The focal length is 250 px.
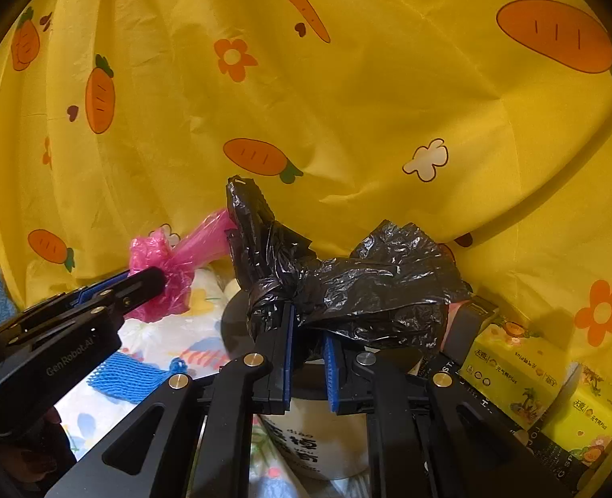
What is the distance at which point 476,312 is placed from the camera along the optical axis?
0.267 meters

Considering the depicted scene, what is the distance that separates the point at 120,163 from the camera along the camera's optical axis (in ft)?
1.064

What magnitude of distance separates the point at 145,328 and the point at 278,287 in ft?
1.083

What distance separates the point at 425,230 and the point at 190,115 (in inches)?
19.17

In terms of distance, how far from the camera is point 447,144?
25.2 cm

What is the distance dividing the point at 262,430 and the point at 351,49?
17.71 inches

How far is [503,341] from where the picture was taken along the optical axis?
21.6cm

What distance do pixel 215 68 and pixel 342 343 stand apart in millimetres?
438

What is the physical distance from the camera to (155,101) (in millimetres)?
365

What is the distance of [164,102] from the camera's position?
0.377m

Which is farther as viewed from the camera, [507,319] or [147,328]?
[147,328]

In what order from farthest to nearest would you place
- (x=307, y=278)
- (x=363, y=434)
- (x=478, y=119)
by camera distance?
(x=478, y=119), (x=363, y=434), (x=307, y=278)

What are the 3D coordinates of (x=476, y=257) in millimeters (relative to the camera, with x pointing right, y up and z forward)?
(248, -11, 299)

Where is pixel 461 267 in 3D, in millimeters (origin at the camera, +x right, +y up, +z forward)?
(243, -28, 331)

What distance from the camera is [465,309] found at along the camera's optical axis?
0.279 meters

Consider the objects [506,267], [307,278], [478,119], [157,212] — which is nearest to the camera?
[307,278]

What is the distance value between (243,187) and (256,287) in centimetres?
6.6

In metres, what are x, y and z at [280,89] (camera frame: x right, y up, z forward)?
(-0.042, 0.262, 0.345)

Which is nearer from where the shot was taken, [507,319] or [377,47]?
[377,47]

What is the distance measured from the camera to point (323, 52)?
0.286 m

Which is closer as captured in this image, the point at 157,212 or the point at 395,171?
the point at 395,171

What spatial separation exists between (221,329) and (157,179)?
1.088 feet

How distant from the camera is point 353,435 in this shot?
7.18 inches
